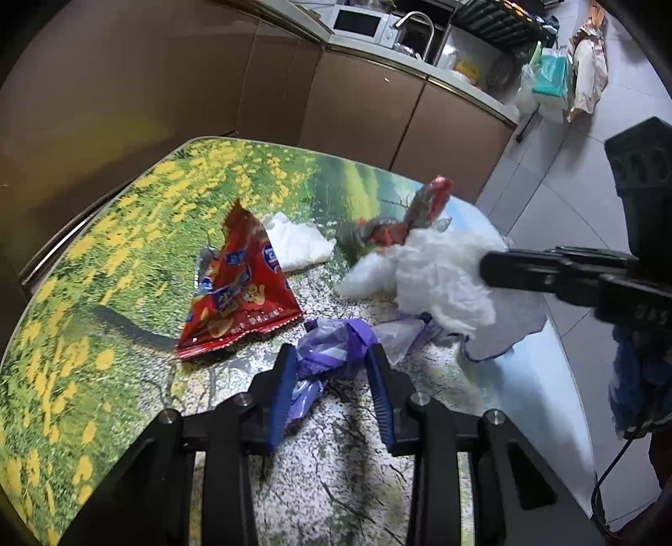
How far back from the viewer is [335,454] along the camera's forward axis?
118mm

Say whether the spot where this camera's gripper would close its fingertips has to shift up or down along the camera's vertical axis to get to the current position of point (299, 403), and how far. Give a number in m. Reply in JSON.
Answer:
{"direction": "down", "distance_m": 0.024}

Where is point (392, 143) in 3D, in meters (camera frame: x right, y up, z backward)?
(0.262, 0.617, -1.002)

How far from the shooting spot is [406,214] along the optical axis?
19.8cm

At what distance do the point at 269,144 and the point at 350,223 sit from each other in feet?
0.837

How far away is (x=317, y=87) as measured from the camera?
882 millimetres

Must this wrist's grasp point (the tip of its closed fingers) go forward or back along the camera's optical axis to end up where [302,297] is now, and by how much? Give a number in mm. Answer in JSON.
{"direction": "forward", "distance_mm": 58}

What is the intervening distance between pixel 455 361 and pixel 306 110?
3.823 ft

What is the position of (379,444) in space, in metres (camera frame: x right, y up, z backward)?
(0.027, -0.094, -0.127)

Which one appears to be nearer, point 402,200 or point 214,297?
point 214,297

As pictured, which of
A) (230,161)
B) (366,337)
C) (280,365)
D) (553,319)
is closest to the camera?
(280,365)

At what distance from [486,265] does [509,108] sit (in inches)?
46.27

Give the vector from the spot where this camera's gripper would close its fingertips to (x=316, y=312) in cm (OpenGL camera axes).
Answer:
(-1.1, 1.4, -5.2)

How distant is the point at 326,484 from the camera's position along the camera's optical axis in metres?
0.104

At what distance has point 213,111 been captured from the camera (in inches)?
15.78

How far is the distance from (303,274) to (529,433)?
244 millimetres

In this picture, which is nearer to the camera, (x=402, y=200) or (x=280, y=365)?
(x=280, y=365)

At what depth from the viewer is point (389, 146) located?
1.014 metres

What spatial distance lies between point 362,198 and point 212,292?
25.4 cm

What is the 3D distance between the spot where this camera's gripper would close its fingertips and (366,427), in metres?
0.054

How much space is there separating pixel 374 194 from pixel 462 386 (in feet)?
0.908

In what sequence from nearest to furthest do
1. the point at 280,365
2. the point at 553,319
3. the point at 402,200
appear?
the point at 280,365 → the point at 402,200 → the point at 553,319

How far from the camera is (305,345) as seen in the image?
0.124m

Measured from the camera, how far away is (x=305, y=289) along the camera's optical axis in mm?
195

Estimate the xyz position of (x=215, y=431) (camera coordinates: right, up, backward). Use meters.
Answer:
(-0.033, -0.042, -0.058)

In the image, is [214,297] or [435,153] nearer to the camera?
[214,297]

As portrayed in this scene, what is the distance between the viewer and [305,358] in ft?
0.393
